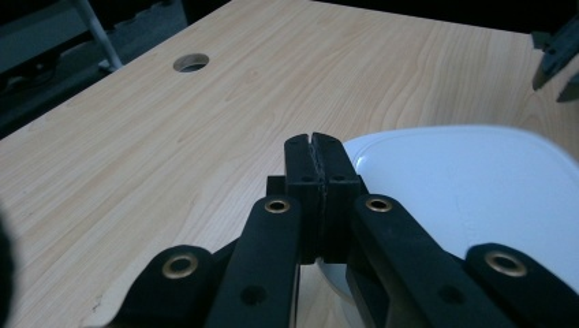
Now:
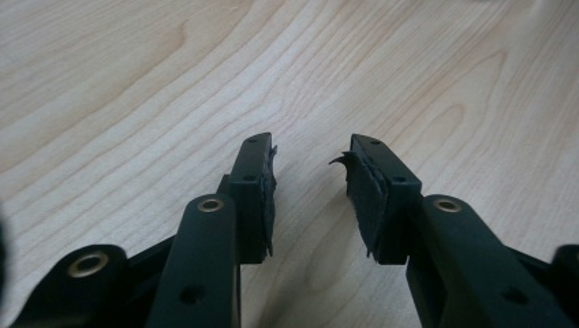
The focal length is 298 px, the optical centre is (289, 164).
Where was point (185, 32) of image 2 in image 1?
out of view
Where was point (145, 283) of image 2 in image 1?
on the gripper
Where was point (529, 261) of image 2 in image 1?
on the gripper
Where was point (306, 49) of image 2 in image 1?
out of view
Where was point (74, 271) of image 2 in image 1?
on the gripper
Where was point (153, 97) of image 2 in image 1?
out of view
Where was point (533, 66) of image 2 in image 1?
out of view
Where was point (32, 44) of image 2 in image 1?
out of view
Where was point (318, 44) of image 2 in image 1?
out of view
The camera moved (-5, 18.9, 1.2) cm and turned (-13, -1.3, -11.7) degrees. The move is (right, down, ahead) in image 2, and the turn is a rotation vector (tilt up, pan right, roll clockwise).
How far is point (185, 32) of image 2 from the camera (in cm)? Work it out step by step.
Match in image 1: out of view, so can't triangulate
Estimated depth ≈ 15.1 cm
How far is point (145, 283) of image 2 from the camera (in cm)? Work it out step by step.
Match in image 1: it moves with the camera, so can't triangulate
Estimated depth ≈ 6.2 cm
